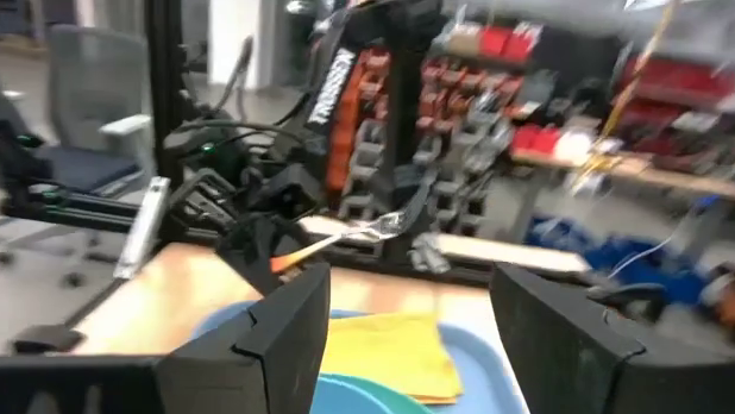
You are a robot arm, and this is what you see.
the point at <369, 132> distance from viewpoint = 2.29m
Euclidean distance the point at <61, 245> to the point at <419, 224> = 2.16m
camera range to the point at <477, 81> = 2.01m
measured depth of the point at <412, 347> = 0.44m
nearer item, the point at <61, 245> vs the point at <419, 224> = the point at <419, 224>
